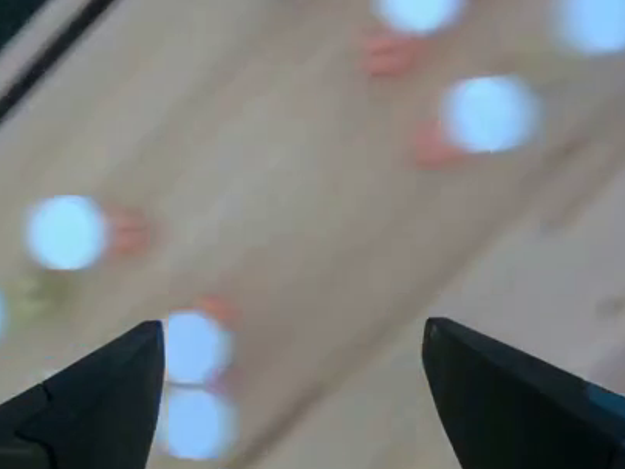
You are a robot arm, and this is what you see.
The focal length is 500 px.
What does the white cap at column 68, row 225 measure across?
28 mm

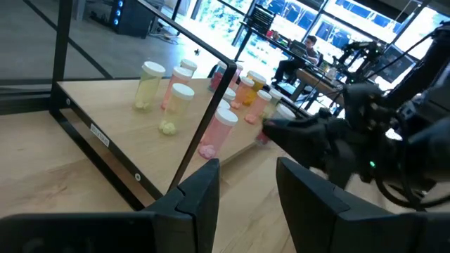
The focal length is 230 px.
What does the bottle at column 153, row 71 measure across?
22 mm

